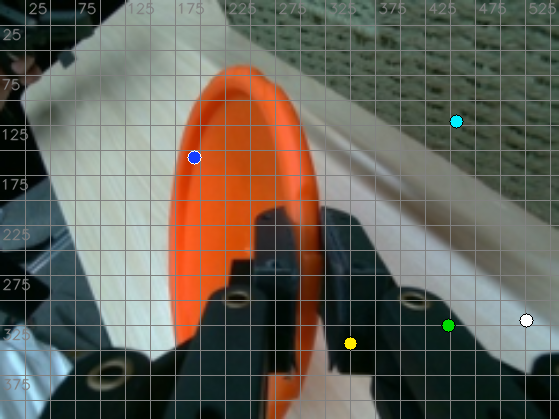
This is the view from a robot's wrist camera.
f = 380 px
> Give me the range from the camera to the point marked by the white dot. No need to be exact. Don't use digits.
Eighteen centimetres
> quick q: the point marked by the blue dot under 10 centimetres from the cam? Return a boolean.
False
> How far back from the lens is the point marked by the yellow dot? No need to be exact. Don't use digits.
Eight centimetres
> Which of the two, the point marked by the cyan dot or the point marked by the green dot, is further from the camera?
The point marked by the cyan dot
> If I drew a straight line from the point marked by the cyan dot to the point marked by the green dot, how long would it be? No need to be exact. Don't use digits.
Seventeen centimetres
